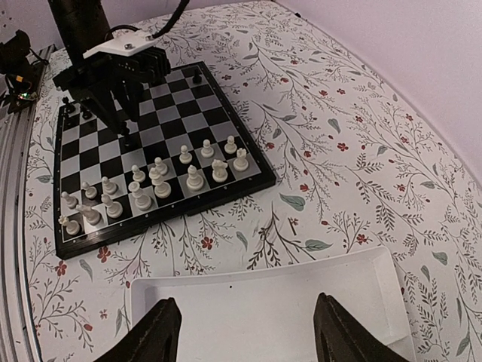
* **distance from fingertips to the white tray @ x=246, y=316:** 160 millimetres
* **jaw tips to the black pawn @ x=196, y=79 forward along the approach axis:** 369 millimetres
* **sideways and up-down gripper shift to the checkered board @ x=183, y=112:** left 85 millimetres, up 22 millimetres
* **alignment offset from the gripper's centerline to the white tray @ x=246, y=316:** right 4 millimetres, down 133 millimetres
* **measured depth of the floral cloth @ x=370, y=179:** 329 millimetres
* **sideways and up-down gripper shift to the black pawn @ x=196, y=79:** left 74 millimetres, up 66 millimetres
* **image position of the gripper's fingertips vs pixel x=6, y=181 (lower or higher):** lower
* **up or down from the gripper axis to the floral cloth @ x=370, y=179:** down
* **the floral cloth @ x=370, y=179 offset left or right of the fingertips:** right 180 millimetres
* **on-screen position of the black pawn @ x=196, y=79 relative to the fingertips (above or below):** above
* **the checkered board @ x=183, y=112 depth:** 359 millimetres
